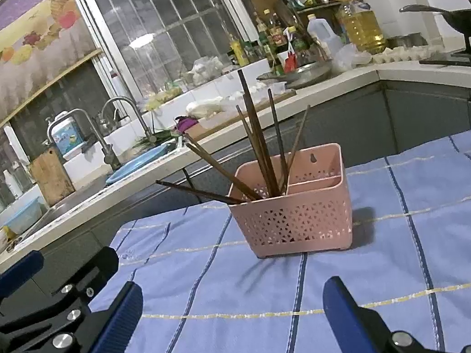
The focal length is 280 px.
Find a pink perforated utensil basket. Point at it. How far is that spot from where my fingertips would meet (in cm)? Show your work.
Where the fingertips would meet: pixel (235, 289), depth ~ 12.9 cm
Pink perforated utensil basket: pixel (311, 218), depth ~ 35.2 cm
Ahead = object depth - fingertip depth = 35.2 - 12.9 = 22.3 cm
Right of the fingertips ~ 10.1 cm
Down from the fingertips ~ -2.9 cm
Total distance = sqrt(ahead**2 + right**2 + down**2) = sqrt(22.3**2 + 10.1**2 + (-2.9)**2) = 24.7 cm
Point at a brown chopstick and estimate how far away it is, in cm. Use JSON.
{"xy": [225, 197], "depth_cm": 38.9}
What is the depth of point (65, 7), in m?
0.96
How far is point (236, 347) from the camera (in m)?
0.31
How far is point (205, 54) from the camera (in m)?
1.37
